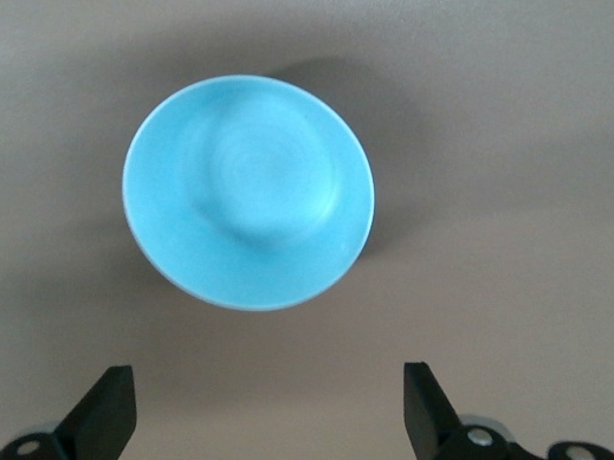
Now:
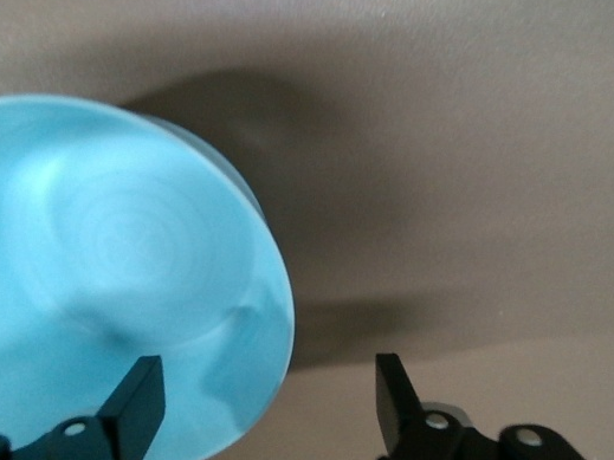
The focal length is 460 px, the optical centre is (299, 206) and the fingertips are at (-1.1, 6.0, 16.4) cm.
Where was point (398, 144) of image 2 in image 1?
[422, 96]
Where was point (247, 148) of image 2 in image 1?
[336, 102]
